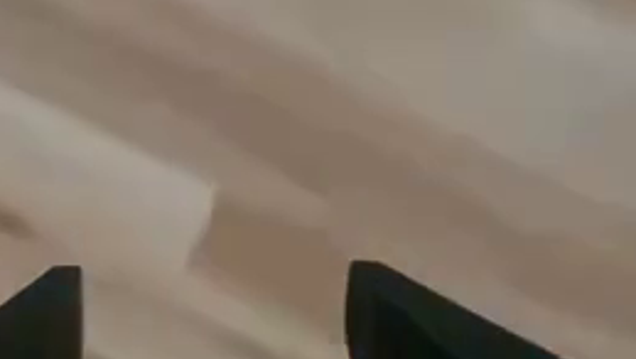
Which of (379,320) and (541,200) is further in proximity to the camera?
(541,200)

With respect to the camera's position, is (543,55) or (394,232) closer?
(543,55)

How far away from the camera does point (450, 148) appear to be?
246 mm

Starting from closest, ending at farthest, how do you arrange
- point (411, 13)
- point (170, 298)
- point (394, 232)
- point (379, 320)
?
point (379, 320), point (411, 13), point (394, 232), point (170, 298)

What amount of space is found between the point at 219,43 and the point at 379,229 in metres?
0.08

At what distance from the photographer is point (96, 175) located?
266 millimetres

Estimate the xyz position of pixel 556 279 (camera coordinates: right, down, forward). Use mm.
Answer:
(68, 29, 258)

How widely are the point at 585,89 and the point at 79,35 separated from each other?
14.8 cm

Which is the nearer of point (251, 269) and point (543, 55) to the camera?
point (543, 55)

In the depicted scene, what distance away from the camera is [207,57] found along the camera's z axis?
0.801 ft

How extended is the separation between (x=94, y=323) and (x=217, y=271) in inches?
2.21

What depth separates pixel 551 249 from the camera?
0.25 m

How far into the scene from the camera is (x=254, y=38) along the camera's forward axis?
0.786 feet

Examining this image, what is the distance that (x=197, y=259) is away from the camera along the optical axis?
27.3 centimetres

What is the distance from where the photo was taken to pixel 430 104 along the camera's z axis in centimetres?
24.1

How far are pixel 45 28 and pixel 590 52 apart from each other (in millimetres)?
159

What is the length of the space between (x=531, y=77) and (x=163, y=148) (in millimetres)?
111

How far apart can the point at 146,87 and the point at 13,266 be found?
0.307 ft

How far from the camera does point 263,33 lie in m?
0.24

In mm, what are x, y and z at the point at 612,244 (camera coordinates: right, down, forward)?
(81, 18, 251)

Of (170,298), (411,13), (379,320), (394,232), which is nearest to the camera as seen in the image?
(379,320)

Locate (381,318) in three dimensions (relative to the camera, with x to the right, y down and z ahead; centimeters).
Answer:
(0.7, 1.6, 9.5)

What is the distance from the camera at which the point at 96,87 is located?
0.25 meters
